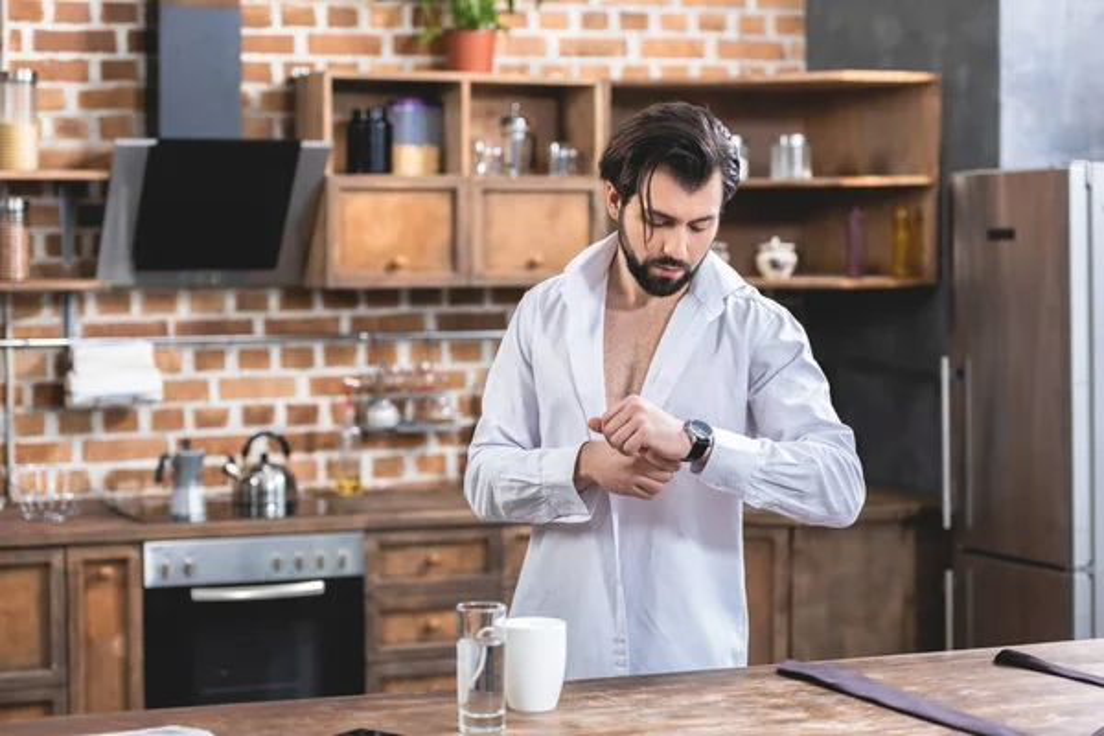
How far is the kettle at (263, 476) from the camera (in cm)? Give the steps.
Opposite edges: (260, 430), (260, 518)
Physical span ≈ 24.2 cm
Apparent span = 518 − 430 = 88 px
Focal length ≈ 1780 px
Distance = focal length × physical span / apparent span = 1780 × 24.2 / 88 = 489.5 cm
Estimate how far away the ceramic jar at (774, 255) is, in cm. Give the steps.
Opposite edges: (775, 236), (775, 280)
Physical span ≈ 13.9 cm
Apparent span = 280 − 236 = 44 px
Distance = focal length × physical span / apparent span = 1780 × 13.9 / 44 = 562.3 cm
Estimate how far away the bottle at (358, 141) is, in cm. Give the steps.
Opposite edges: (357, 108), (357, 174)
Physical span ≈ 19.2 cm
Apparent span = 174 − 108 = 66 px
Distance = focal length × physical span / apparent span = 1780 × 19.2 / 66 = 517.8 cm
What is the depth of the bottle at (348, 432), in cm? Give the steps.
Opposite edges: (347, 377), (347, 496)
Physical span ≈ 36.4 cm
Apparent span = 496 − 377 = 119 px
Distance = focal length × physical span / apparent span = 1780 × 36.4 / 119 = 544.5 cm
